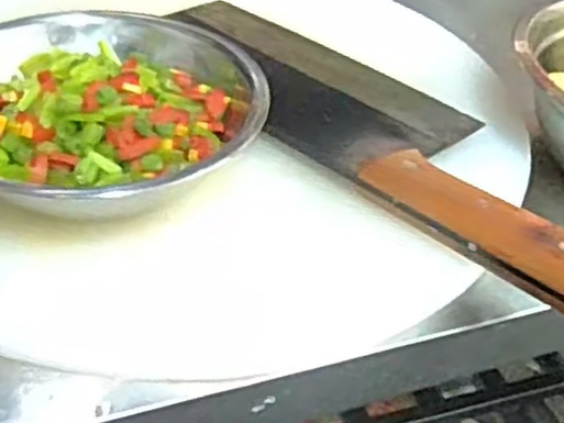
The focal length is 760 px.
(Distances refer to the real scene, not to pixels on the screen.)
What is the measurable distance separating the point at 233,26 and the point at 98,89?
157 mm

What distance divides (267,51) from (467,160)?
0.445 ft

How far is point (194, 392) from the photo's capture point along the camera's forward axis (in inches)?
11.25

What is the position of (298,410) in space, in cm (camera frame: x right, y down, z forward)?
(0.7, 8.4, 31.5)

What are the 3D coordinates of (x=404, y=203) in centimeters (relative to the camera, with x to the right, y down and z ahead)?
(5.4, -0.3, 33.6)

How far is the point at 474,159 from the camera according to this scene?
38.9 centimetres

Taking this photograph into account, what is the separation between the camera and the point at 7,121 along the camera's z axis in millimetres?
356

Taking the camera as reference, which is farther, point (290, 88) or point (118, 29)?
point (290, 88)

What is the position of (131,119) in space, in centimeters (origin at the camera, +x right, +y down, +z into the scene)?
(-6.5, -4.0, 33.3)

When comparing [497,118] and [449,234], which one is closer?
[449,234]

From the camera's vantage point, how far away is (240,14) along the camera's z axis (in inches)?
19.73

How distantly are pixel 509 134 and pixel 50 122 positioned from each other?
23.0 centimetres

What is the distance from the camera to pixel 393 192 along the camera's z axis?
33.9cm

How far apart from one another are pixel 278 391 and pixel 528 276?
0.362 feet

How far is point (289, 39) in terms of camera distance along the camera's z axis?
47.2 cm

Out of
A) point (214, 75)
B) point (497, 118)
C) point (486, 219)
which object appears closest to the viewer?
point (486, 219)

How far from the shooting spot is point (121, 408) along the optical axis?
0.276 m

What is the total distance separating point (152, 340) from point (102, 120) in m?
0.098

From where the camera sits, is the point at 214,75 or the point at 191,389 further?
the point at 214,75

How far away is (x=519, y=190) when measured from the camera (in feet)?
1.256

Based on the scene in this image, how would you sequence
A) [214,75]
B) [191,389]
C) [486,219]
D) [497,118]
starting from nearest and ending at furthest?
[191,389]
[486,219]
[214,75]
[497,118]

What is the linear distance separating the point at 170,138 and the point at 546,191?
0.229m

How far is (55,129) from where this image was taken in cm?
33.7
